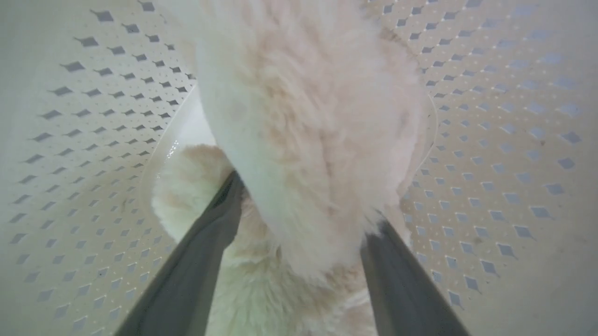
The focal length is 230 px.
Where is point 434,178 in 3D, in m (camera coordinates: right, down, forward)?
(0.109, 0.013, 0.177)

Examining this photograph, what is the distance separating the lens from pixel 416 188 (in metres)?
0.19

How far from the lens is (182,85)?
164 mm

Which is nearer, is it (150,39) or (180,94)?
(150,39)

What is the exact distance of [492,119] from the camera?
0.448 ft

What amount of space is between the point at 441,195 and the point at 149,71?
20.9 cm

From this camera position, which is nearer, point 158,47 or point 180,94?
point 158,47

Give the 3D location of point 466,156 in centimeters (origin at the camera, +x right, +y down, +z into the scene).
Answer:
(11.9, -0.5, 15.5)

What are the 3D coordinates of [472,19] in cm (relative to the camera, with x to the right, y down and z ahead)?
(8.8, -7.2, 10.7)

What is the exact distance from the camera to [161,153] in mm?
204

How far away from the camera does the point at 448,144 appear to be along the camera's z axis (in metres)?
0.17

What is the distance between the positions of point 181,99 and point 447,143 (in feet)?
0.69

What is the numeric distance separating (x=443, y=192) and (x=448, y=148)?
0.115 ft

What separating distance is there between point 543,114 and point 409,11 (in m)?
0.09

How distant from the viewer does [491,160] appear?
137 mm

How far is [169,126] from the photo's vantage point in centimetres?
19.1

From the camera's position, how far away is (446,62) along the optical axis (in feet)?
0.46

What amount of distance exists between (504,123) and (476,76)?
0.107 feet

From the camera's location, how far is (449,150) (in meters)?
0.17

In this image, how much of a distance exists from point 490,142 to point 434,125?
5.0 centimetres
